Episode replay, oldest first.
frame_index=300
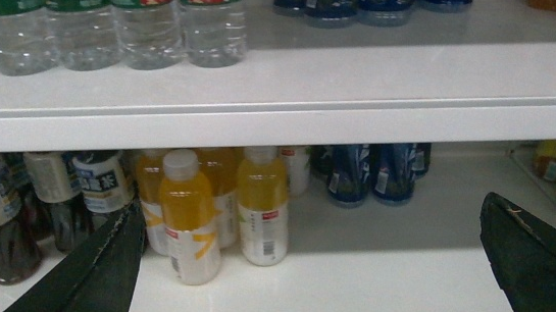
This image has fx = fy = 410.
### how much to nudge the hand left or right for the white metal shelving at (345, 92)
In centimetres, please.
5.6 cm to the right

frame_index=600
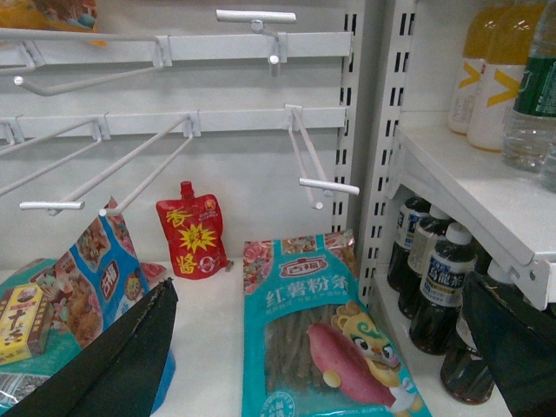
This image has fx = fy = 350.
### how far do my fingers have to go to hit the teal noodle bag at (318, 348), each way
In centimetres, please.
3.1 cm to the right; 27.7 cm down; 20.3 cm forward

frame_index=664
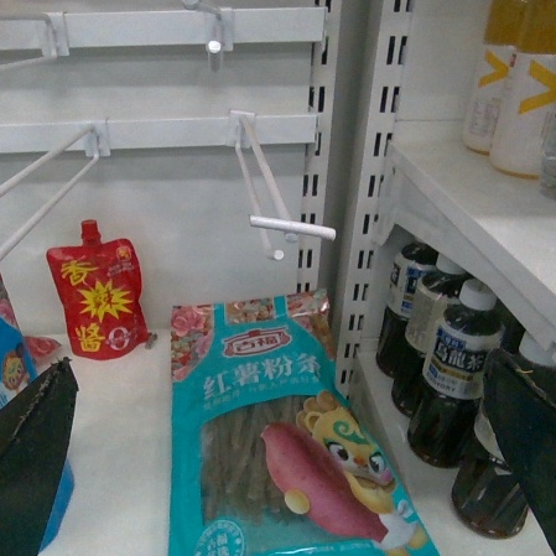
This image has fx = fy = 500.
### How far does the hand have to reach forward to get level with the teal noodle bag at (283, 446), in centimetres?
21.4 cm

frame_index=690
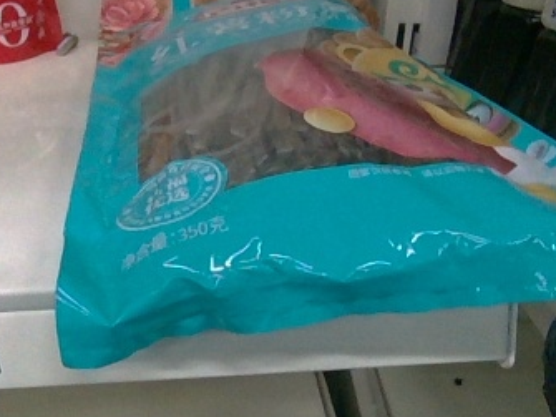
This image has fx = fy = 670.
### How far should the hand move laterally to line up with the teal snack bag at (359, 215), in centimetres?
4.2 cm to the right

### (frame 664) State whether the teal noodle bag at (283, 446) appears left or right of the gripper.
right

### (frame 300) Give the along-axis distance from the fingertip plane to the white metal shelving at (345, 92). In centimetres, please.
25.0 cm

